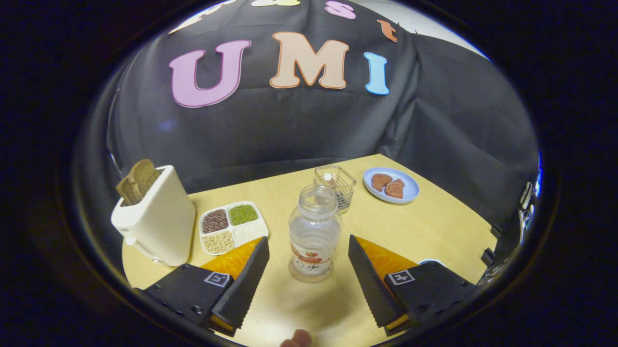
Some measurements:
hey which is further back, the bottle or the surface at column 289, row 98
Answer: The surface at column 289, row 98.
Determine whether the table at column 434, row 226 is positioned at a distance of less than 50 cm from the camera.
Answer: Yes.
